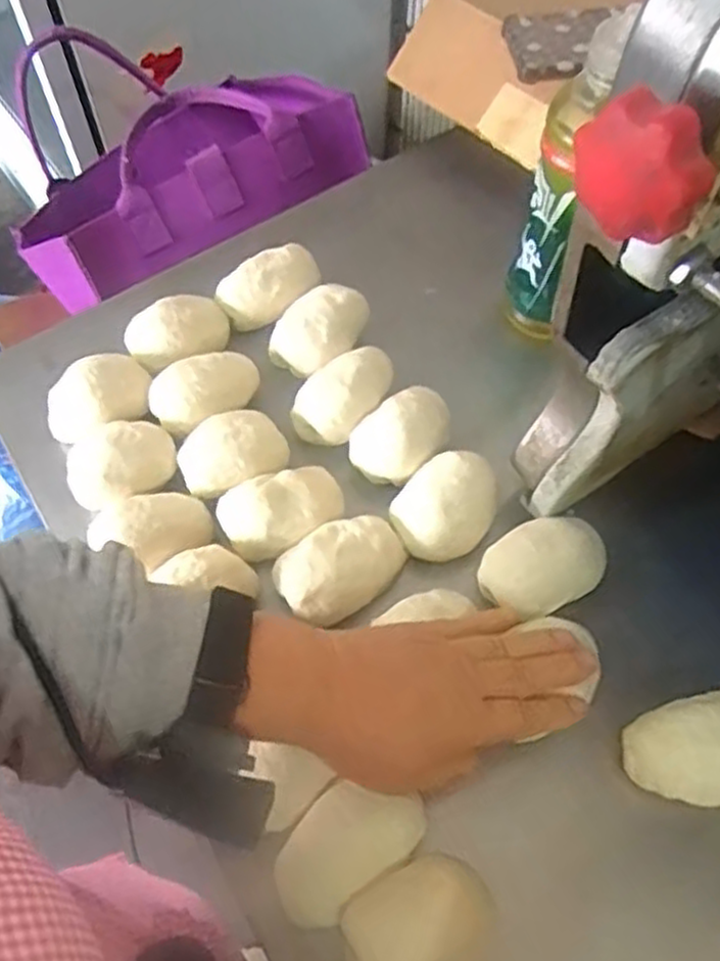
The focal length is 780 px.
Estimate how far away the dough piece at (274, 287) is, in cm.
60.5
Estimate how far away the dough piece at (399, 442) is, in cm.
54.2
